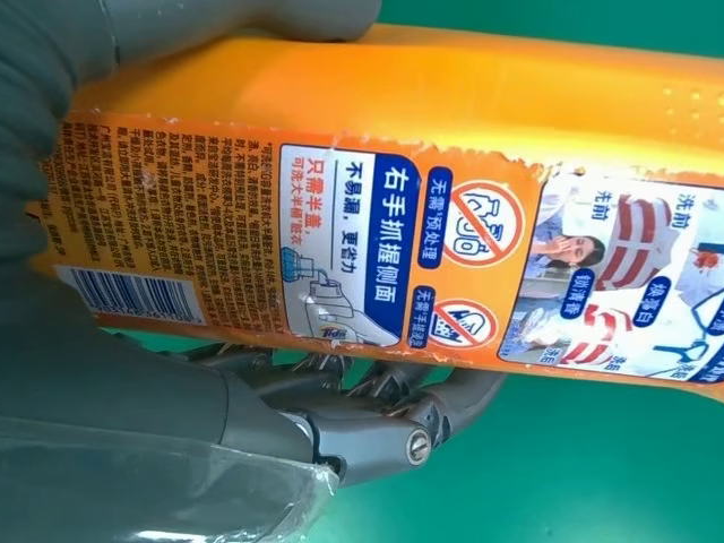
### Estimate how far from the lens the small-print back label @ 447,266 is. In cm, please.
It's roughly 10.0 cm from the lens.

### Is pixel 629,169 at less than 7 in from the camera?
yes

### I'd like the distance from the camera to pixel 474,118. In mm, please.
Close to 91 mm.

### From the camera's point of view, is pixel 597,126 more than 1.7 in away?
yes

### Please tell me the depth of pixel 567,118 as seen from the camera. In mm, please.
Close to 90 mm.

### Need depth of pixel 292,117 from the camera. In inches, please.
Maybe 3.7 in.

